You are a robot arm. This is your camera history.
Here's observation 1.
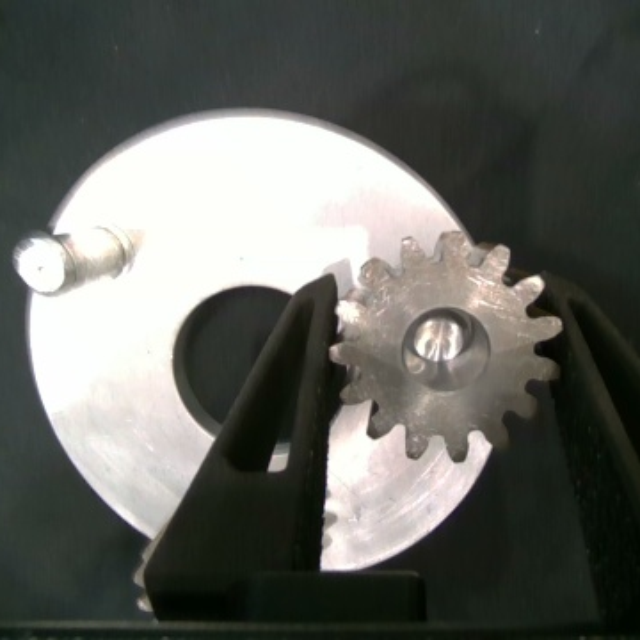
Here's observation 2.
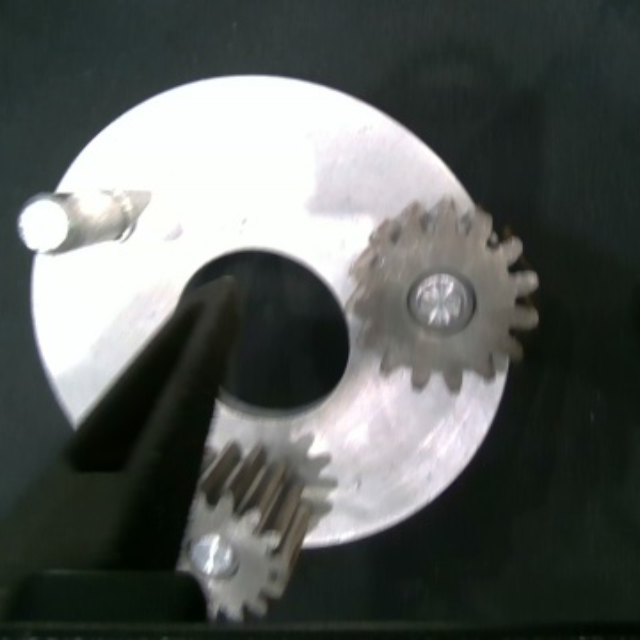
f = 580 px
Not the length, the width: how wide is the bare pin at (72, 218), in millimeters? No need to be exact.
13 mm

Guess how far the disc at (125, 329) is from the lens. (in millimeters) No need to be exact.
167 mm

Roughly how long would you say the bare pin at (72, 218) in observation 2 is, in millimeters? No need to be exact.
30 mm

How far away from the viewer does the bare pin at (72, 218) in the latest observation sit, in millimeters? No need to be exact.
133 mm

